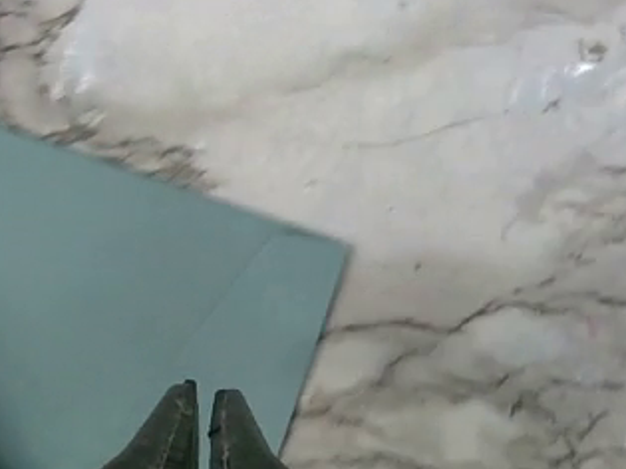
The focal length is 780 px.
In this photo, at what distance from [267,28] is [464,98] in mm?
49

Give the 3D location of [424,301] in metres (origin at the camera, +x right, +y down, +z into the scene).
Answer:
(0.027, 0.016, 0.193)

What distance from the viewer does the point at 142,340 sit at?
208mm

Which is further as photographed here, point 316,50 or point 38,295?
point 38,295

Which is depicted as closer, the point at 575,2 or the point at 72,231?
the point at 575,2

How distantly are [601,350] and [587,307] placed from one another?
0.43 inches

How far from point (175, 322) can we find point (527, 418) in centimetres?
9.2

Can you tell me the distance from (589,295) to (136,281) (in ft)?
0.37

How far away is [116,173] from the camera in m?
0.20

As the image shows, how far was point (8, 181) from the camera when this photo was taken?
0.21 metres

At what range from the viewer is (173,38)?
7.74 inches

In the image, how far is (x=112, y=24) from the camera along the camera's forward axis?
0.652ft

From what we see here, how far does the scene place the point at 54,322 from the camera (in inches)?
8.33

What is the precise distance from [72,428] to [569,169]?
0.483 ft

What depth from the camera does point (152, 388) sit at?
0.685 ft

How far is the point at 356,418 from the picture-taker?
199 mm

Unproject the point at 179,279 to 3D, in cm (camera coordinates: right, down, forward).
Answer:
(-3.5, 1.2, 20.3)

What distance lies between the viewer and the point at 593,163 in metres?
0.18

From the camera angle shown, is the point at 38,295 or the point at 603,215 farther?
the point at 38,295

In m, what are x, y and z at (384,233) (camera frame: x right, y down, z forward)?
(0.017, 0.000, 0.193)

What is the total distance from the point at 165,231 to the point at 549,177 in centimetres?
9.4
